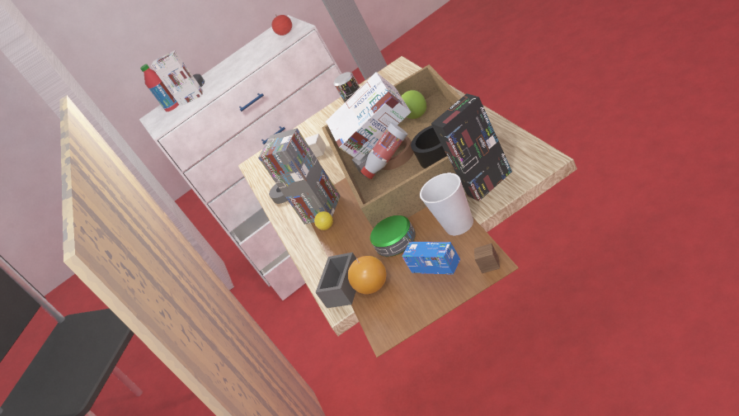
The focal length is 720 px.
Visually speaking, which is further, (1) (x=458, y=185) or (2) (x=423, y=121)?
(2) (x=423, y=121)

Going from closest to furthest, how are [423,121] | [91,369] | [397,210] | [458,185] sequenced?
[458,185] < [397,210] < [423,121] < [91,369]

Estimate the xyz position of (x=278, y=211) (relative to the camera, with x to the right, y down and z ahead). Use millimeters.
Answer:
(-214, 9, 1703)

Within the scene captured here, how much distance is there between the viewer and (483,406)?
208.6 centimetres

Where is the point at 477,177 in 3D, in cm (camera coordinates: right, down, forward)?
(20.3, -5.8, 136.8)

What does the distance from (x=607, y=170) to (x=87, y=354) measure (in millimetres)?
1891

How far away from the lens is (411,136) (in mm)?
1673

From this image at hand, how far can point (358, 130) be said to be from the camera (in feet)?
5.092

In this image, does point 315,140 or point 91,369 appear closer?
point 315,140

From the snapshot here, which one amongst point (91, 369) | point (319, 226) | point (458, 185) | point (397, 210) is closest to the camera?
point (458, 185)

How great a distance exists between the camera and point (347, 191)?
163.0cm

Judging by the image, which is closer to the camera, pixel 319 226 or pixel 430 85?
pixel 319 226

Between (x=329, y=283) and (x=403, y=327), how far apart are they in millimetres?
203

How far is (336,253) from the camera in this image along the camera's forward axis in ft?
4.834

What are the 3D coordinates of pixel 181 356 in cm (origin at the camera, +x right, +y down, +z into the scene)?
(-32.4, 25.5, 124.5)

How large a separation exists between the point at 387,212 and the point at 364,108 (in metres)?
0.262

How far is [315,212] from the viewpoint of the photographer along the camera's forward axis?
1.572 meters

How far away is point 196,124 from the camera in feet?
8.540

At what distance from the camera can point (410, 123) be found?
1719 millimetres

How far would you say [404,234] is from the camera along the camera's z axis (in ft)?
4.476

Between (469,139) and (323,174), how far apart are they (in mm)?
381

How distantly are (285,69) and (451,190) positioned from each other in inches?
58.50

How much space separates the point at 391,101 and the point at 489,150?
27.1cm
